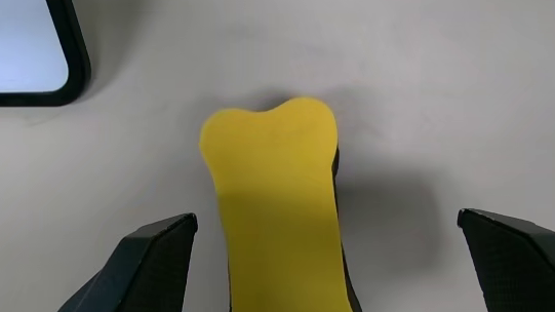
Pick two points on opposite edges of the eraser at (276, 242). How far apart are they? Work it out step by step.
Actual size ≈ 2.9 cm
Edge pixels: (227, 249), (339, 235)
Size in pixels = sqrt((339 - 227)^2 + (249 - 235)^2) = 113 px
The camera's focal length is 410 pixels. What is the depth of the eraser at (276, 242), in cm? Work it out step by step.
Depth = focal length * actual size / size in pixels = 410 * 2.9 / 113 = 10.5 cm
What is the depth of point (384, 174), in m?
0.12
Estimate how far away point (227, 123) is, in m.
0.10
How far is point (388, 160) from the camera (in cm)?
12.4
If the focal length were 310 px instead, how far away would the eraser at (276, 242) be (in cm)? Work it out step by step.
Depth = focal length * actual size / size in pixels = 310 * 2.9 / 113 = 8.0 cm
